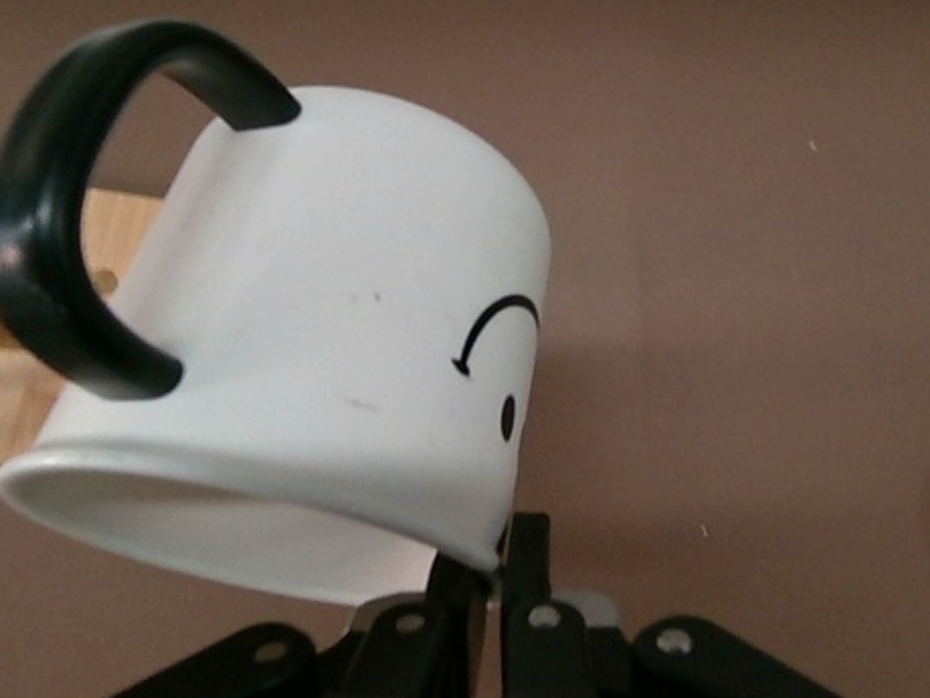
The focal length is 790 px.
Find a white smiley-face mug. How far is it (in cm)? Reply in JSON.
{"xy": [288, 415], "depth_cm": 11.7}
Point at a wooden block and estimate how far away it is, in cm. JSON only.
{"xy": [1, 391], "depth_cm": 43.4}
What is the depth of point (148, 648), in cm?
41.8
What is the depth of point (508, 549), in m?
0.14
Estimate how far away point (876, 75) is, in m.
0.47
